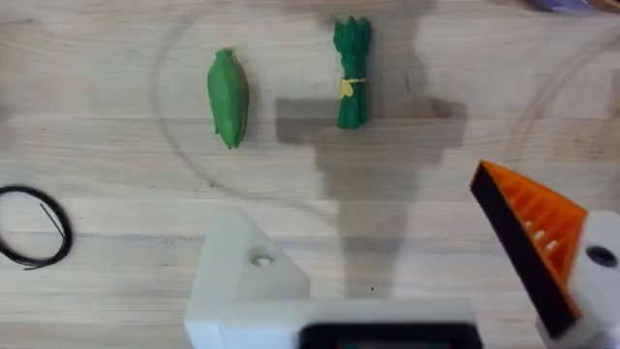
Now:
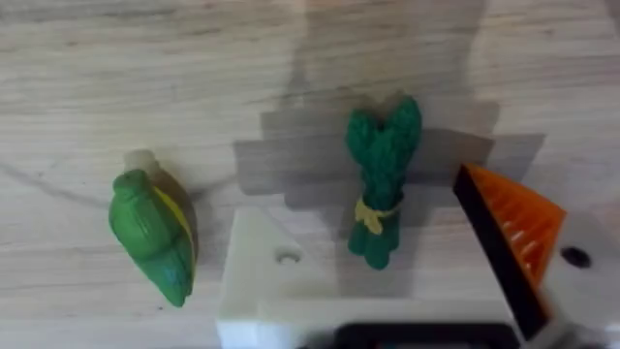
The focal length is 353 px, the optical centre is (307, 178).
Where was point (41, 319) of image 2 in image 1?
[144, 184]
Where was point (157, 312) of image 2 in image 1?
[215, 186]
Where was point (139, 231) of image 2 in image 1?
[229, 84]
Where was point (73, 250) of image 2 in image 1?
[181, 125]
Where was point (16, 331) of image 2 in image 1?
[127, 193]
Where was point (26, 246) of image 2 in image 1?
[158, 120]
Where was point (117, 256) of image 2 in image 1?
[204, 132]
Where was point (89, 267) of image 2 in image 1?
[186, 140]
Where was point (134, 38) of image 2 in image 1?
out of view
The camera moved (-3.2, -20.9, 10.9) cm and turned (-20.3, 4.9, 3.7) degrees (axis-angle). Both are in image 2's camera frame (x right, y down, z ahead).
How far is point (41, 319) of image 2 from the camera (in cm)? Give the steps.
Same point in image 1: (144, 184)
Lens distortion: small
Without the rotation = (144, 184) rotated by (20.3, -4.9, -3.7) degrees = (92, 65)
Shift in y = 65 − 319 = -254 px
Pixels from centre = 65 − 178 = -113 px
Depth = (focal length × move down − pixels from centre × move ahead) ÷ shift = (353 × (-20.9) − (-113) × 10.9) ÷ (-254) = (-7377.7 − (-1231.7)) ÷ (-254) = -6146 ÷ (-254) = 24.2 cm
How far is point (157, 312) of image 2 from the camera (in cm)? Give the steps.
Same point in image 1: (215, 186)
Lens distortion: small
Without the rotation = (215, 186) rotated by (20.3, -4.9, -3.7) degrees = (172, 63)
Shift in y = 63 − 312 = -249 px
Pixels from centre = 63 − 178 = -115 px
Depth = (focal length × move down − pixels from centre × move ahead) ÷ shift = (353 × (-20.9) − (-115) × 10.9) ÷ (-249) = (-7377.7 − (-1253.5)) ÷ (-249) = -6124.2 ÷ (-249) = 24.6 cm
